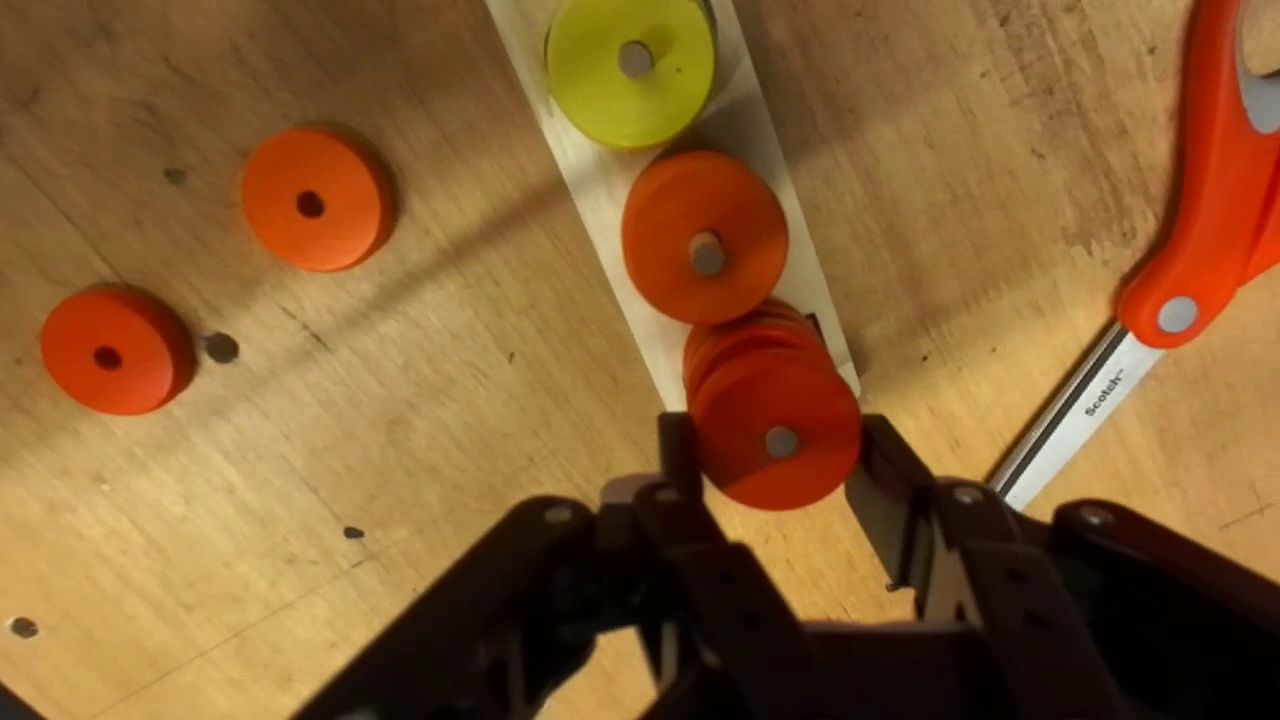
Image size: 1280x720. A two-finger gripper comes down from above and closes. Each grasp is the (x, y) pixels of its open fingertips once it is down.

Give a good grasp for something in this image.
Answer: [[262, 88], [382, 298]]

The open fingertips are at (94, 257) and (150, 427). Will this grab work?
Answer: Yes

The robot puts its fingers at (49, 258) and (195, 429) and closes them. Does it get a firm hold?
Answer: Yes

